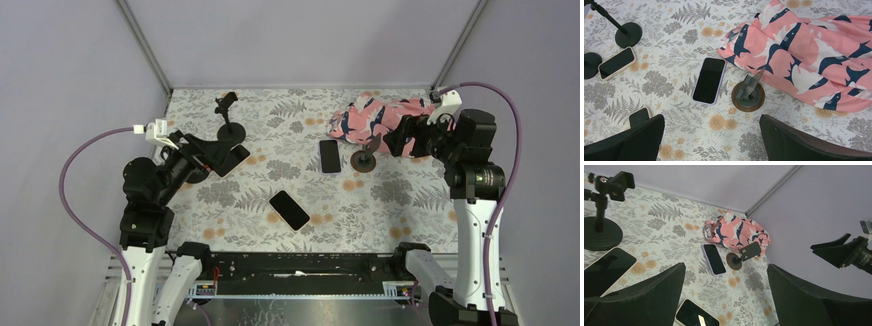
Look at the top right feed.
distance from fingertips to the cloth at 812,59, in inches? Number only.
15.1
